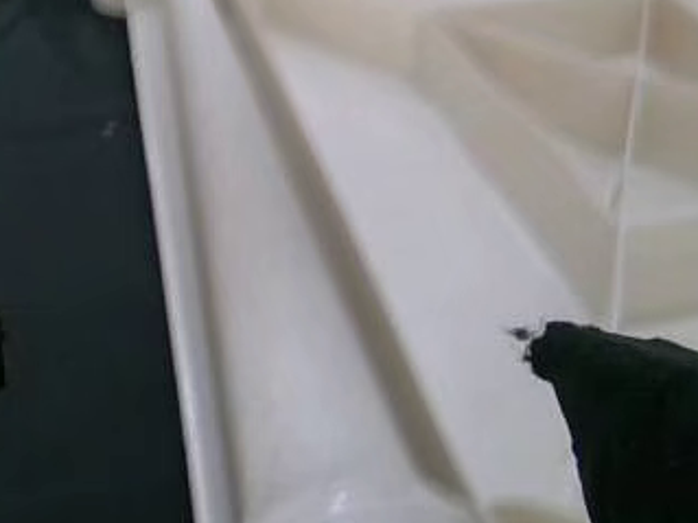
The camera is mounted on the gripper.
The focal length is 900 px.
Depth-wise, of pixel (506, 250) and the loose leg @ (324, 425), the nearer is the loose leg @ (324, 425).
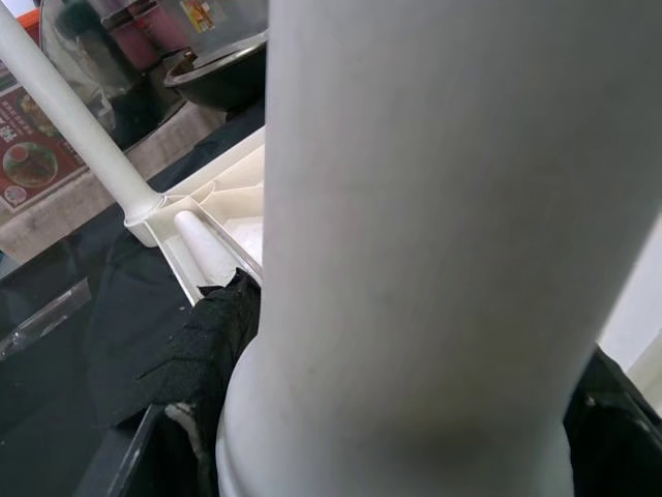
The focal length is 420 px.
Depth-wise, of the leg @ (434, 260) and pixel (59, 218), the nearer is the leg @ (434, 260).
